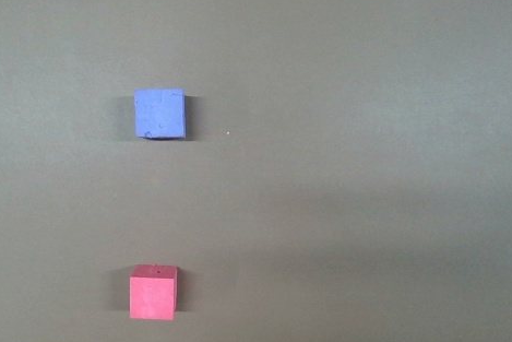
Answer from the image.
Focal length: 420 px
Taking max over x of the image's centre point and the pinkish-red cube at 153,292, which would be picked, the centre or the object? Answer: the centre
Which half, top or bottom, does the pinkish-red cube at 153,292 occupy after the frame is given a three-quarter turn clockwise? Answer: bottom
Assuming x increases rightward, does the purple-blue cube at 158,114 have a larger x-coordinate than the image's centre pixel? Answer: no
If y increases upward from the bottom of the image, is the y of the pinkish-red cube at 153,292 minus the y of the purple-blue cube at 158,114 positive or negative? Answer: negative
